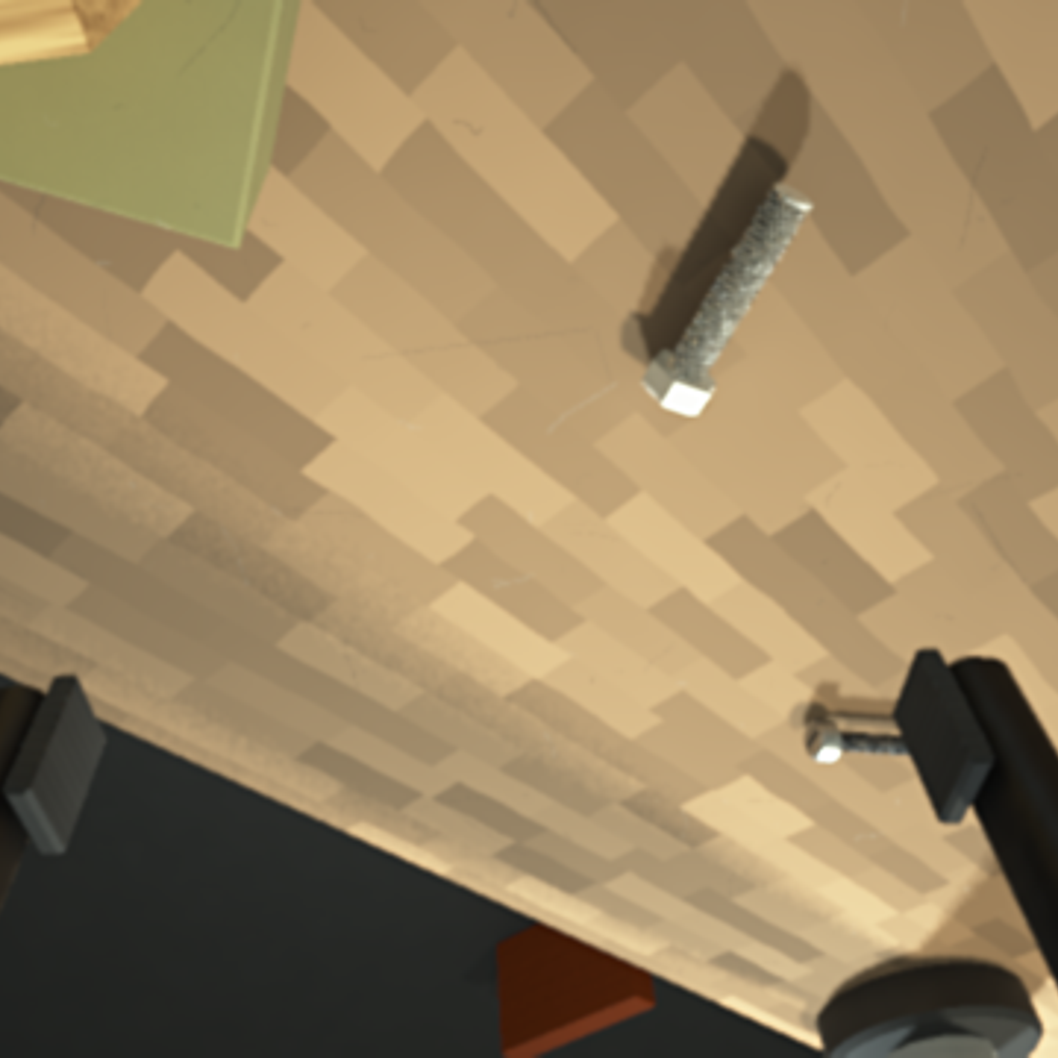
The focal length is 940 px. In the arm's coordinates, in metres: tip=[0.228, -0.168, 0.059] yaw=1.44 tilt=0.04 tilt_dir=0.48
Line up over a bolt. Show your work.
Bolt: at (727, 304)
Spot straight below the gripper: (477, 274)
Gap right in the image ≈ 0.045 m
Gap up in the image ≈ -0.002 m
Image right, in the arm's axes = (cos(yaw), sin(yaw)) = (cos(1.44), sin(1.44)) = (0.130, 0.991)
Image up, in the arm's axes = (-sin(yaw), cos(yaw)) = (-0.991, 0.130)
Move = gap right * image right + gap up * image up = 0.045 * (0.130, 0.991) + (-0.002) * (-0.991, 0.130) = (0.008, 0.044) m
Target = tip + move = (0.228, -0.168) + (0.008, 0.044) = (0.236, -0.124) m
Length of the move = sqrt(0.008^2 + 0.044^2) = 0.045 m
Already lined up (within 0.02 m)? 0.045 >= 0.02, so no
